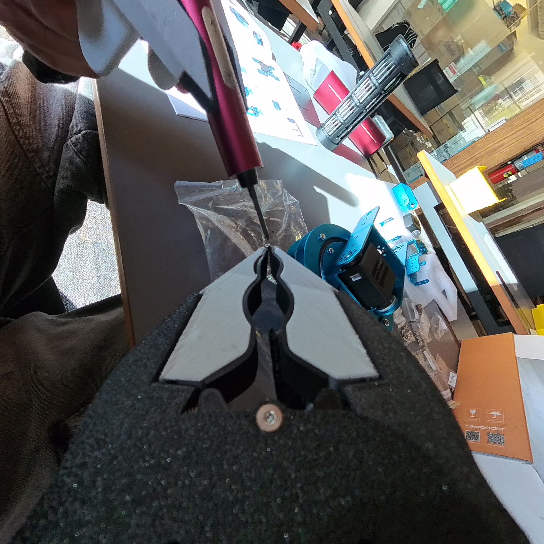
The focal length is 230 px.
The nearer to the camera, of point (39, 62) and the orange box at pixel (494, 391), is point (39, 62).
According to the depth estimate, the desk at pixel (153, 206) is 20.4 cm from the camera.
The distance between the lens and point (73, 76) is 16.7 cm.
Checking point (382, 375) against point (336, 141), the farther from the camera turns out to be point (336, 141).
